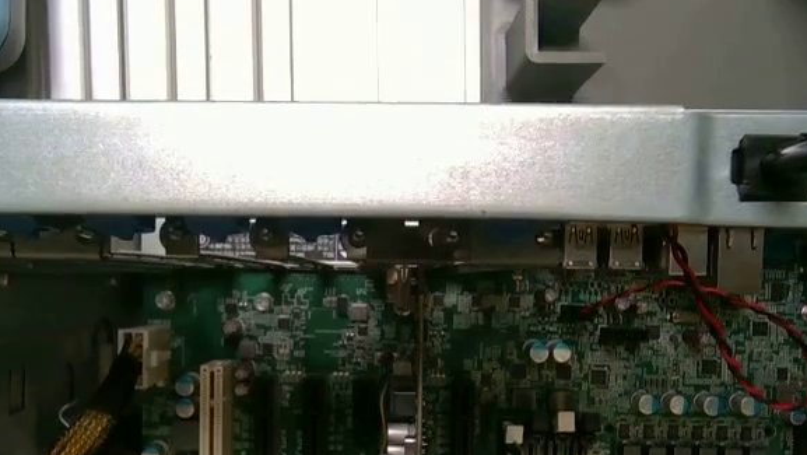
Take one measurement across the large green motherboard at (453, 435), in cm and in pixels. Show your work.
True span ≈ 27.4 cm
Endpoints: (144, 419), (791, 453)
Span in the image = √((791 - 144)² + (453 - 419)²) = 648 px
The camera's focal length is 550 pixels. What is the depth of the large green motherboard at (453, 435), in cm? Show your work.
Depth = focal length · true span / span in the image = 550 · 27.4 / 648 = 23.3 cm
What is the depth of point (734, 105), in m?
0.237
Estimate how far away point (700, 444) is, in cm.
22.9
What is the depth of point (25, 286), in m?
0.170
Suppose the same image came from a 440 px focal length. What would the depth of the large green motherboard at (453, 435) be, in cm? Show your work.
Depth = focal length · true span / span in the image = 440 · 27.4 / 648 = 18.6 cm
